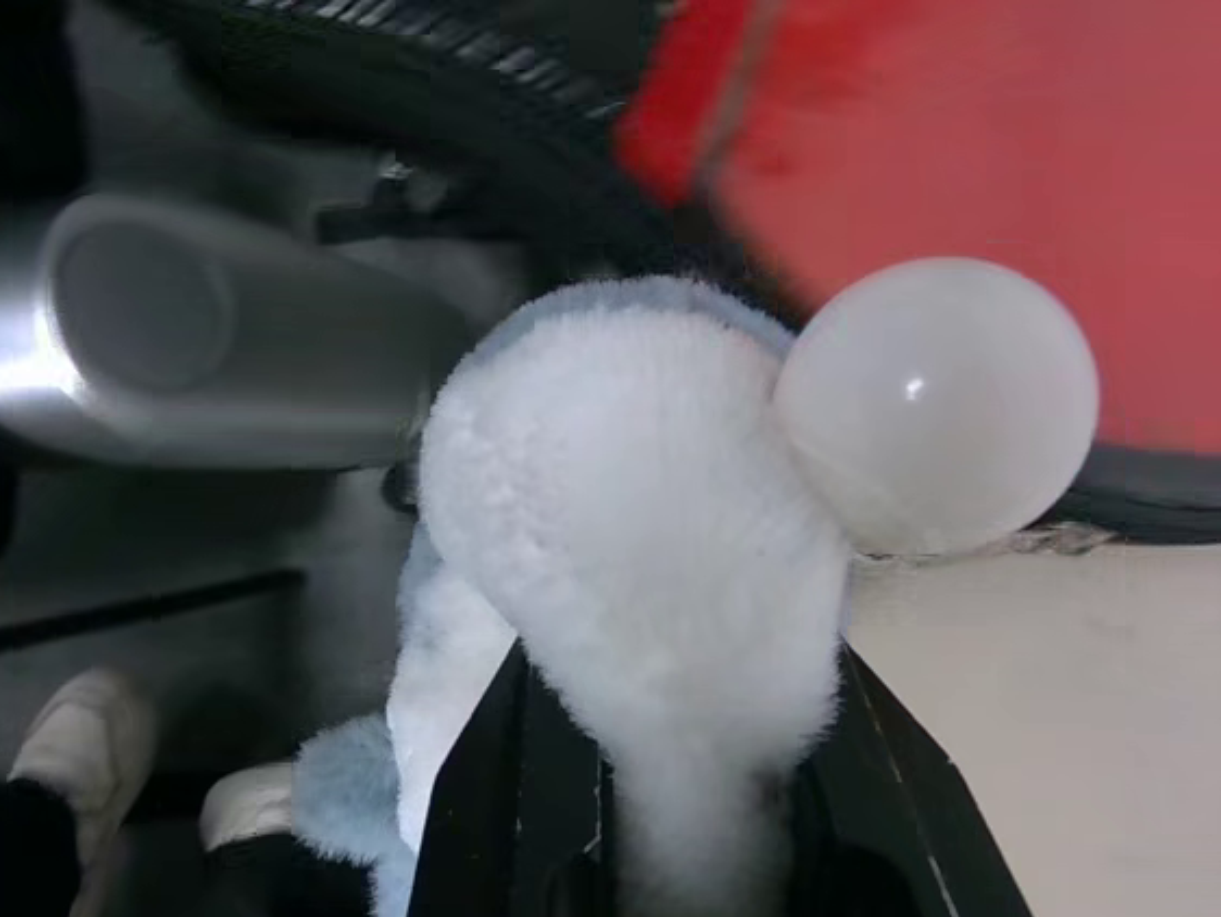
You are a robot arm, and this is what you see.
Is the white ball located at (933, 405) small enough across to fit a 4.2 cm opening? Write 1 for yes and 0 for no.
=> 1
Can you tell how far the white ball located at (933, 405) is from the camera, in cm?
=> about 6.3 cm
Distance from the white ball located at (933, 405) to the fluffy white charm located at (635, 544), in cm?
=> about 2.4 cm
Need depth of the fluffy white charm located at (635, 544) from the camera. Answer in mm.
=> about 65 mm
